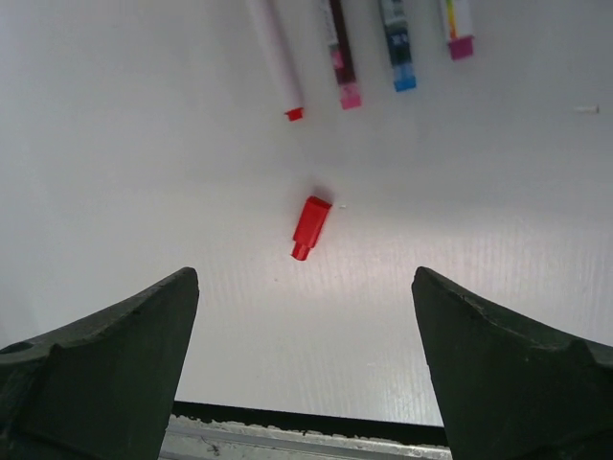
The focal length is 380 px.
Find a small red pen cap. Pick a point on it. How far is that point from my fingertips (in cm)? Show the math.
Where the fingertips would meet: pixel (304, 272), depth ≈ 14.9 cm
Small red pen cap: pixel (308, 227), depth ≈ 19.6 cm
Ahead = object depth - fingertip depth = 19.6 - 14.9 = 4.7 cm
Right of the fingertips ≈ 0.2 cm
Down from the fingertips ≈ -1.8 cm
Straight-line distance = √(ahead² + right² + down²) = √(4.7² + 0.2² + (-1.8)²) = 5.0 cm
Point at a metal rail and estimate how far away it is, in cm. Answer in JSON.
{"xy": [306, 444], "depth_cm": 26.0}
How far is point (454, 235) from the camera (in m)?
0.19
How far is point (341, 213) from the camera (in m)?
0.20
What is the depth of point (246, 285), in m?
0.23
